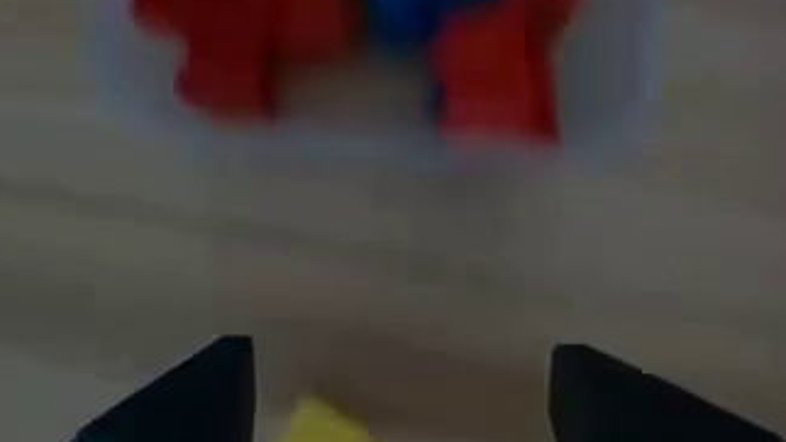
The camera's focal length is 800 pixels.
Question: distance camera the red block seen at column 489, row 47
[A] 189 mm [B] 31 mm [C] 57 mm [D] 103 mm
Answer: A

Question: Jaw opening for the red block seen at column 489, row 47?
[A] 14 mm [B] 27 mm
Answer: B

